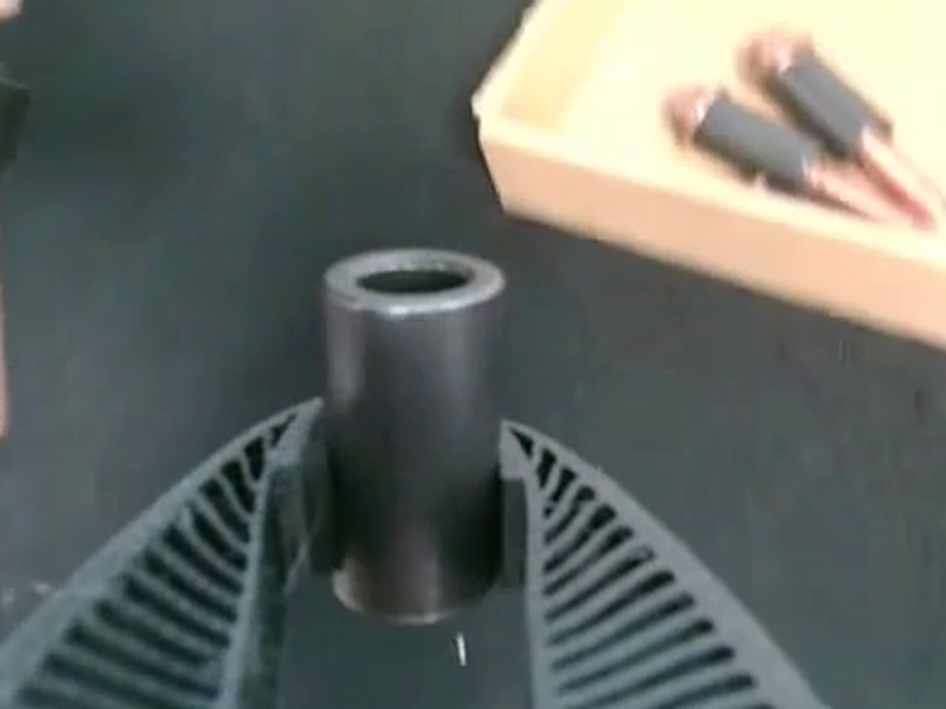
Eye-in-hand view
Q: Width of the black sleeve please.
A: 0.8 inches
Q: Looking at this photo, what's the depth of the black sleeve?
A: 4.5 inches
